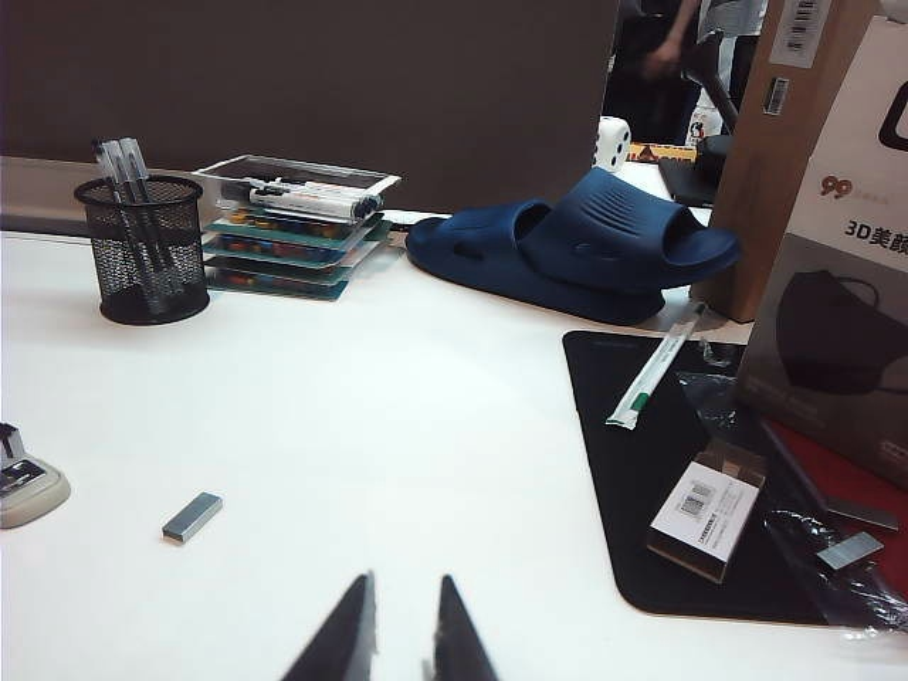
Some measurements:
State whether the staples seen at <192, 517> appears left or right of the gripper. The answer is left.
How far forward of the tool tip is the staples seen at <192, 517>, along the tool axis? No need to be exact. Approximately 0.17 m.
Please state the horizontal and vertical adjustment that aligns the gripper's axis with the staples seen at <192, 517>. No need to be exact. Move 0.13 m left and 0.16 m down.
